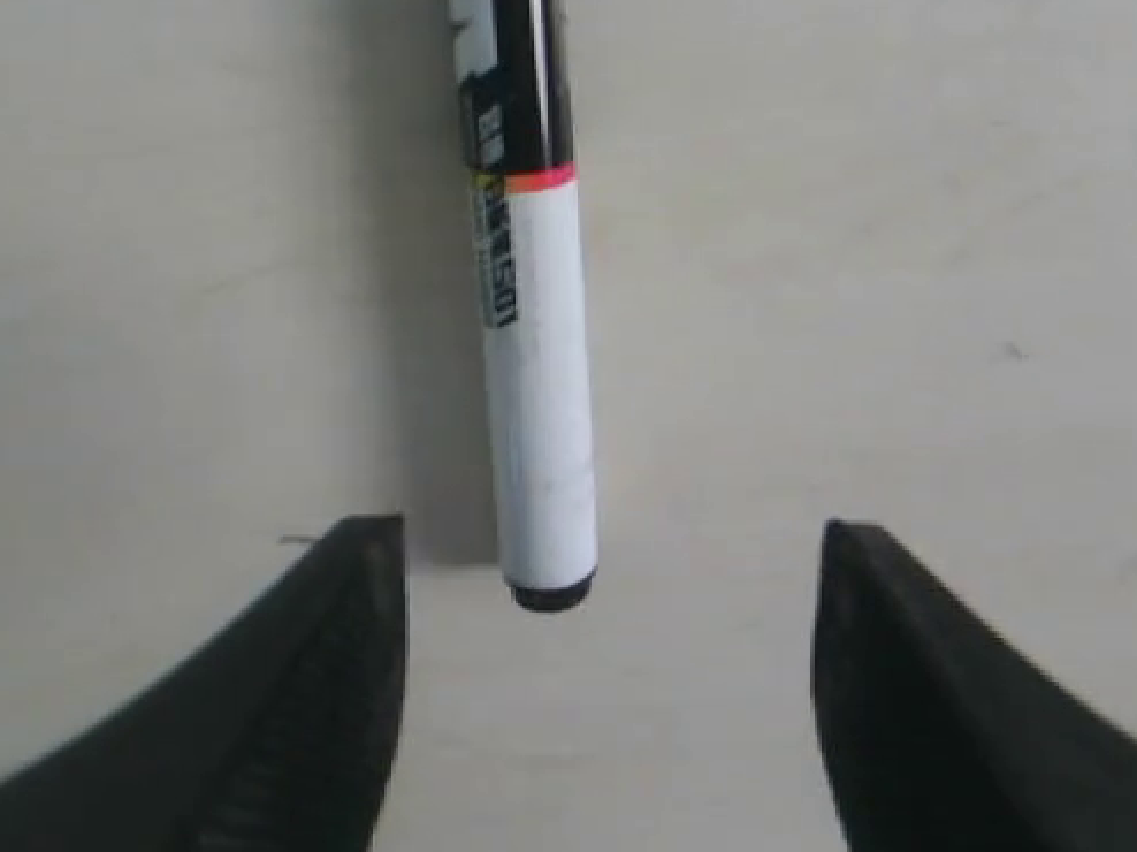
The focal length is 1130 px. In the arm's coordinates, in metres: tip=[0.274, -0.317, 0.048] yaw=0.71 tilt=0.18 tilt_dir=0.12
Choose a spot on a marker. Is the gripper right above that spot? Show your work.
Marker: pixel (539, 399)
Spot straight below the gripper: (578, 393)
Offset right in the image ≈ -0.006 m
Offset up in the image ≈ 0.000 m
Image right, in the arm's axes = (cos(yaw), sin(yaw)) = (cos(0.71), sin(0.71)) = (0.758, 0.652)
Image up, in the arm's axes = (-sin(yaw), cos(yaw)) = (-0.652, 0.758)
Move = offset right · image right + offset up · image up = -0.006 · (0.758, 0.652) + 0.000 · (-0.652, 0.758) = (-0.005, -0.004) m
Goal = tip + move = (0.274, -0.317) + (-0.005, -0.004) = (0.269, -0.321) m
Distance to move = √((-0.005)² + (-0.004)²) = 0.006 m
Lined up (within 0.02 m)? 0.006 < 0.02, so yes
